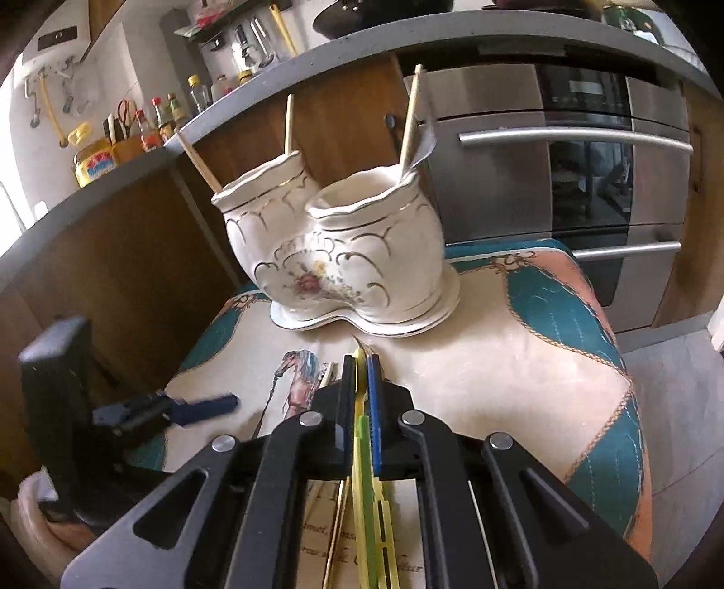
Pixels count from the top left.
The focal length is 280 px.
**Question:** Can you tell how far point 214,478 is from the camera? (in inches)
**Answer:** About 2.0 inches

**Question:** Can you tell how far the white ceramic holder @ 343,253 is from the camera? (in inches)
**Answer:** About 6.7 inches

**Question:** Can you tell how far point 490,396 is from the camera? (in inches)
**Answer:** About 6.1 inches

**Question:** Can you tell how far point 357,334 is from the camera? (in inches)
**Answer:** About 9.5 inches

**Question:** Can you tell how far point 313,279 is from the camera? (in inches)
**Answer:** About 8.1 inches

**Question:** Can you tell how far point 519,384 is from the camera? (in inches)
**Answer:** About 6.0 inches

